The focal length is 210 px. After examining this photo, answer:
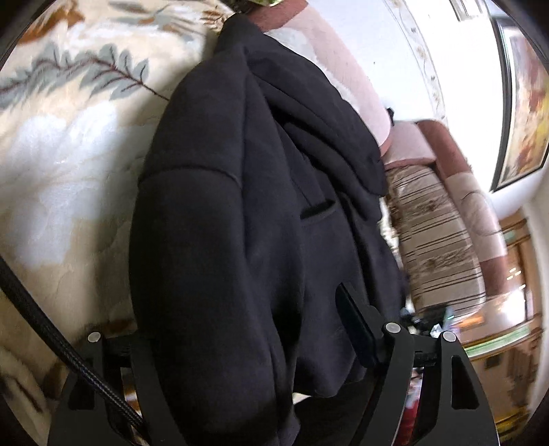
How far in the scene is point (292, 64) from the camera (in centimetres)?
20.6

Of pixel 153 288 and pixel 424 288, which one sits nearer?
pixel 153 288

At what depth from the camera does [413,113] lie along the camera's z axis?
84.1cm

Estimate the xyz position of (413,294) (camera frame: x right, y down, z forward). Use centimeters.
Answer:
(51.7, 24.3, 62.9)

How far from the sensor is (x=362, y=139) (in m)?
0.329

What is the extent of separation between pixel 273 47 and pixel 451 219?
2.876ft

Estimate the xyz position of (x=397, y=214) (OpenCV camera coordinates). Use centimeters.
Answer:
(53.1, -6.4, 79.4)

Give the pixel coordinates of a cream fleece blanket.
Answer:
(69, 178)

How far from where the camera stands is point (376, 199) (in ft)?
1.354

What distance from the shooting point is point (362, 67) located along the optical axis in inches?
26.44

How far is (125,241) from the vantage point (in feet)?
0.289

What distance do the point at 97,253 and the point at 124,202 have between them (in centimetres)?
3.1

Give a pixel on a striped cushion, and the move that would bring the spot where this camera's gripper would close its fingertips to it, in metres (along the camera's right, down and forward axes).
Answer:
[435, 247], offset (0.631, 0.038, 0.511)

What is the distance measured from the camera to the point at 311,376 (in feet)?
0.354

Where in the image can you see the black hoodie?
(240,212)

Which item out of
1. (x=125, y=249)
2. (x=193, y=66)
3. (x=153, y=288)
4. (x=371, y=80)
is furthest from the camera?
(x=371, y=80)

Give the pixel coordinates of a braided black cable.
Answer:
(51,336)

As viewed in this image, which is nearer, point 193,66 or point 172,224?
point 172,224

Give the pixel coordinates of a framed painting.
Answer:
(525,103)

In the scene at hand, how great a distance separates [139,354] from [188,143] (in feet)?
0.288

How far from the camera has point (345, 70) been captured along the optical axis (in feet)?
1.641
